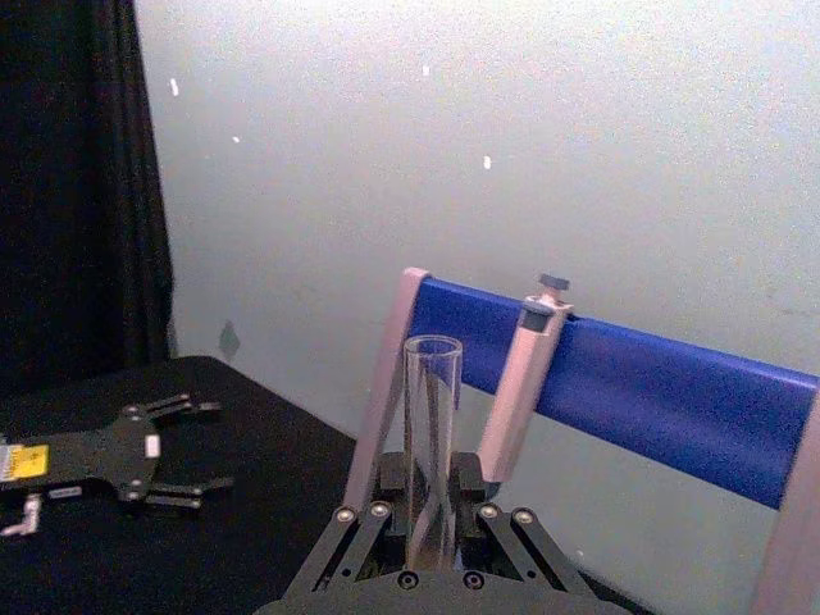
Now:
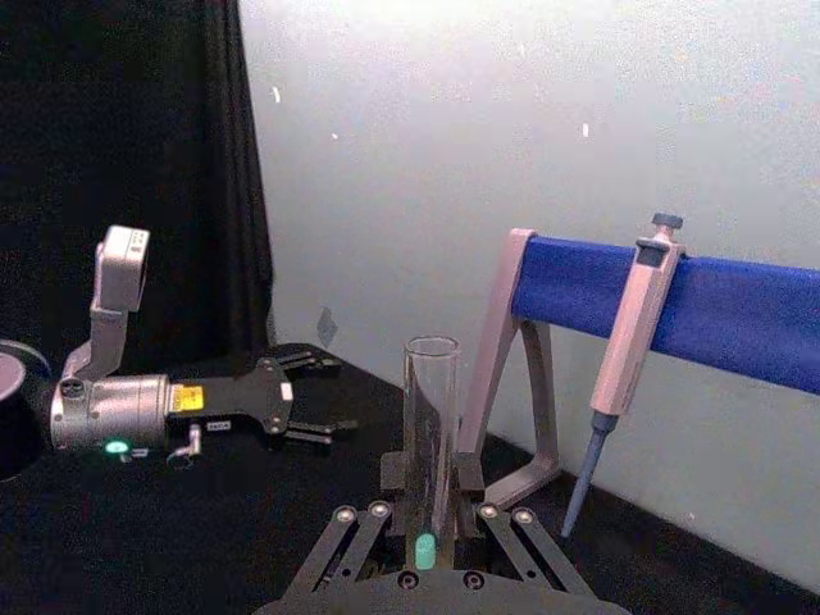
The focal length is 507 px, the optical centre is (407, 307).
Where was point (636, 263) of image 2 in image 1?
[520, 326]
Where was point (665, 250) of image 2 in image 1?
[550, 315]
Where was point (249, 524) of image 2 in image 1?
[110, 591]
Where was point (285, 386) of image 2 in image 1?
[151, 439]
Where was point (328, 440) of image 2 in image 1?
[197, 503]
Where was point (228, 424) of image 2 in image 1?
[78, 490]
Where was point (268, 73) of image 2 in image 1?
[165, 62]
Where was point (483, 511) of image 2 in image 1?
on the gripper
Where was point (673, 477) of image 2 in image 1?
[565, 516]
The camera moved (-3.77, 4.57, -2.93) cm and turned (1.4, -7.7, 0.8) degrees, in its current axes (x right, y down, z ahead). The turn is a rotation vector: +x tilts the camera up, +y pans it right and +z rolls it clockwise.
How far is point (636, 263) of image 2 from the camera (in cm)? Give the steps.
Match in image 1: (520, 326)
Lens distortion: small
With the camera's turn undone = (520, 326) rotated by (-1.4, 7.7, -0.8) degrees = (595, 337)
Shift in y = 337 - 263 = 74 px
Pixels from centre = 337 - 307 = 30 px
Depth = (focal length · move down - pixels from centre · move ahead) / shift = (507 · 4.57 - 30 · (-2.93)) / 74 = (2316.99 - (-87.9)) / 74 = 2404.89 / 74 = 32.5 cm
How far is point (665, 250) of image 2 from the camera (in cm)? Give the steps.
Match in image 1: (550, 315)
Lens distortion: small
With the camera's turn undone = (550, 315) rotated by (-1.4, 7.7, -0.8) degrees = (627, 326)
Shift in y = 326 - 250 = 76 px
Pixels from centre = 326 - 307 = 19 px
Depth = (focal length · move down - pixels from centre · move ahead) / shift = (507 · 4.57 - 19 · (-2.93)) / 76 = (2316.99 - (-55.67)) / 76 = 2372.66 / 76 = 31.2 cm
